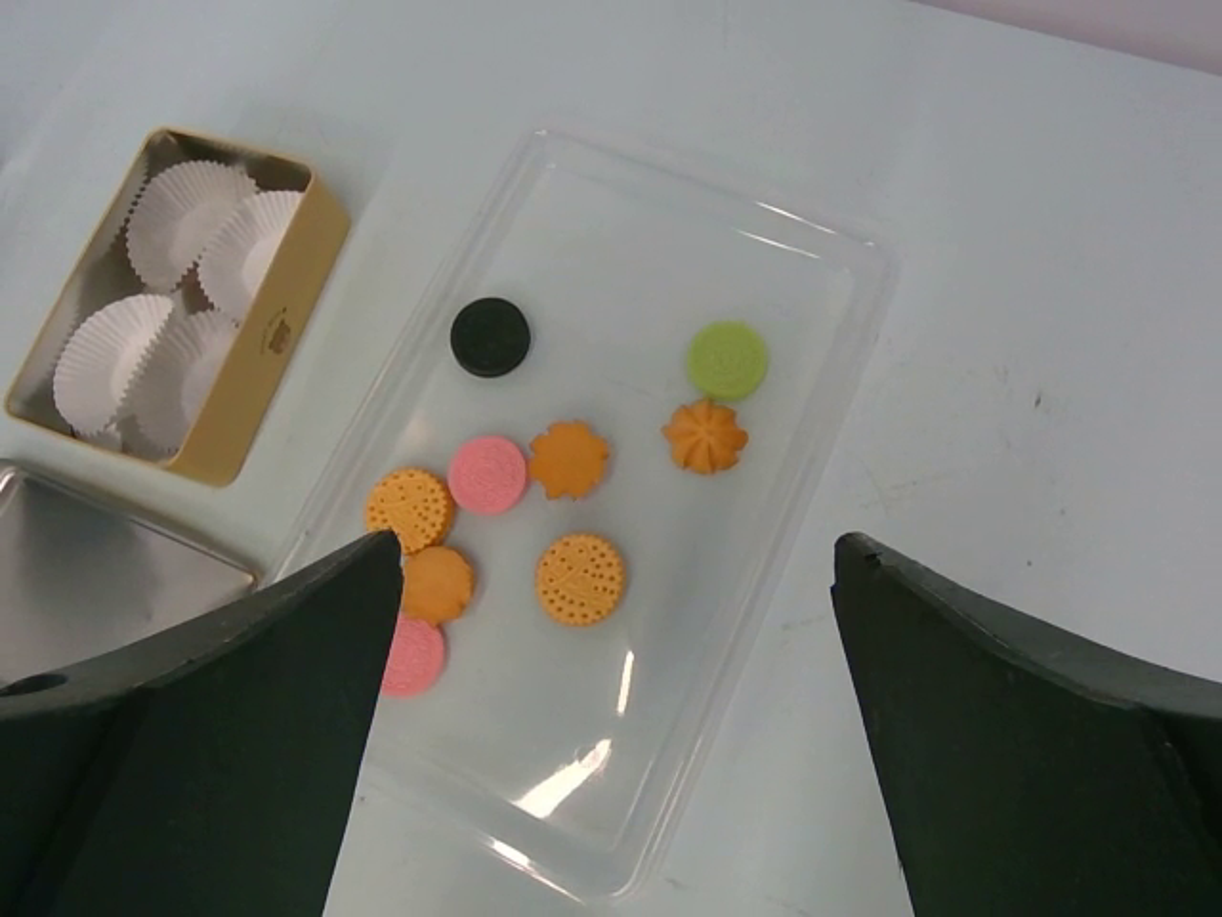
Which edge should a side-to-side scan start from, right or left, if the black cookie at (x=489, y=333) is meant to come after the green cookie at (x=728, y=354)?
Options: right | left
right
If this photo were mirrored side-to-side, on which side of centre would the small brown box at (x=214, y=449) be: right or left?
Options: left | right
right
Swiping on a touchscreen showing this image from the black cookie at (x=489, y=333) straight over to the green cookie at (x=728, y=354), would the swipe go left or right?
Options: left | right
right
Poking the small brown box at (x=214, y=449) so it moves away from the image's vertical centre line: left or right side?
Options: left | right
right
